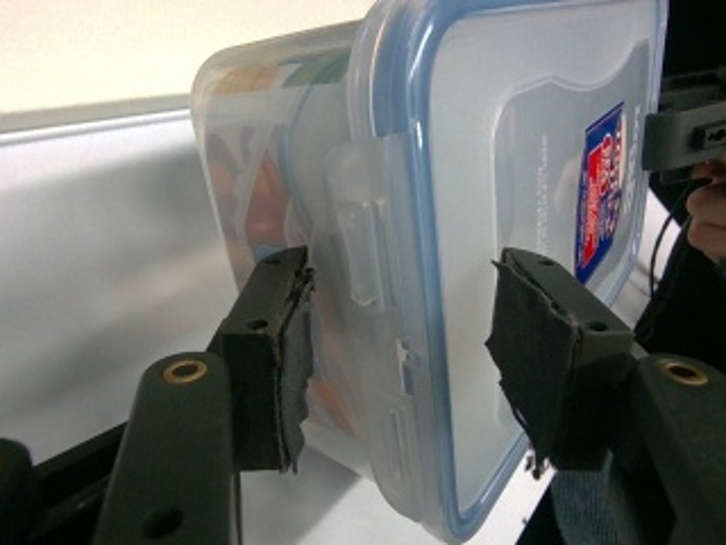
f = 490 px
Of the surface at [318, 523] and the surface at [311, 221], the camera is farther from the surface at [318, 523].
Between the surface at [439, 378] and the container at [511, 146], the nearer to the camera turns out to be the surface at [439, 378].
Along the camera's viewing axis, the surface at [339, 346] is 11.4 centimeters out.
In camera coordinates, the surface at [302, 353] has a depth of 9.1 centimeters.
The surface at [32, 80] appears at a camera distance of 16.8 centimeters.
